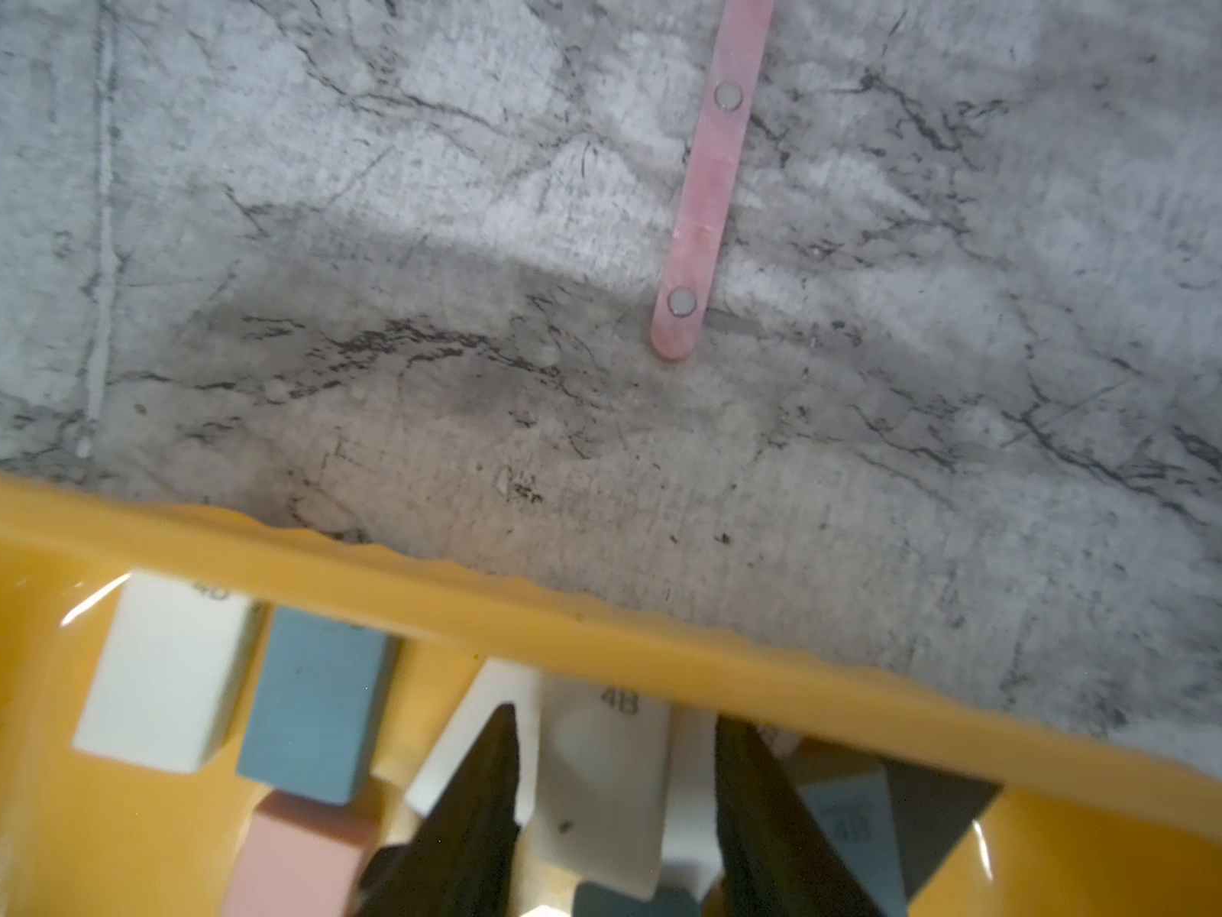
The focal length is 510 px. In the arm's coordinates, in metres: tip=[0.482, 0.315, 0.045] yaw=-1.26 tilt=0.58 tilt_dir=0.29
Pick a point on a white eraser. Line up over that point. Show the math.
White eraser: pixel (600, 785)
Where the gripper would land: (623, 739)
Gap right in the picture ≈ -0.004 m
Gap up in the picture ≈ -0.007 m
Picture right, in the arm's axes = (cos(yaw), sin(yaw)) = (cos(-1.26), sin(-1.26)) = (0.306, -0.952)
Picture up, in the arm's axes = (-sin(yaw), cos(yaw)) = (0.952, 0.306)
Move = gap right * picture right + gap up * picture up = -0.004 * (0.306, -0.952) + (-0.007) * (0.952, 0.306) = (-0.008, 0.002) m
Goal = tip + move = (0.482, 0.315) + (-0.008, 0.002) = (0.474, 0.317) m
Distance to move = sqrt((-0.008)^2 + 0.002^2) = 0.008 m
Lined up already (within 0.02 m)? 0.008 < 0.02, so yes
